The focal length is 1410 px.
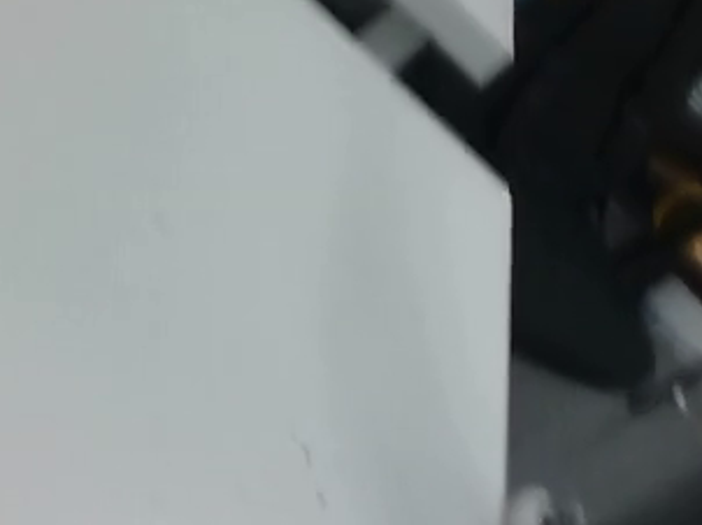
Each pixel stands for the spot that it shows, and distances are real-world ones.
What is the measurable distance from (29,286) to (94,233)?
0.142 ft

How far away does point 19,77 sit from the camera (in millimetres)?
454

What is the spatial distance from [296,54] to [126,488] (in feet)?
0.94

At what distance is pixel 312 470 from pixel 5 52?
16.9 cm

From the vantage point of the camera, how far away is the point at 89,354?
40.0 cm

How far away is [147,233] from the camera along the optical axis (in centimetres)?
45.9

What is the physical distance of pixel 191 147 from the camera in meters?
0.51

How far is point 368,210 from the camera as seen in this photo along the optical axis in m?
0.59

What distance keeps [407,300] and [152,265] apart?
0.486 ft

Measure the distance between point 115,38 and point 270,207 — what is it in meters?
0.09

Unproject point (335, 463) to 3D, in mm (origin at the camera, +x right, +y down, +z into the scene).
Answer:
(-5, 66, 464)

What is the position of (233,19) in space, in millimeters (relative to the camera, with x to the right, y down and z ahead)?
(-49, -103, 595)

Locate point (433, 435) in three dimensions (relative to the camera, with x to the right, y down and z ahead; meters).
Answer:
(0.030, 0.064, 0.521)

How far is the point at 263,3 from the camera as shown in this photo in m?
0.62

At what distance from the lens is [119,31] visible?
52.1 cm

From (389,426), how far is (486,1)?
1.519 ft

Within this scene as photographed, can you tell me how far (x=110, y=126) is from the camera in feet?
1.57

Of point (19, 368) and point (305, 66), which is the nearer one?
point (19, 368)

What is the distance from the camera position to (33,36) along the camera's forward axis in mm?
475

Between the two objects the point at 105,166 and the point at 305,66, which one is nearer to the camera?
the point at 105,166

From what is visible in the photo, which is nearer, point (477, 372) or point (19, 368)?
point (19, 368)
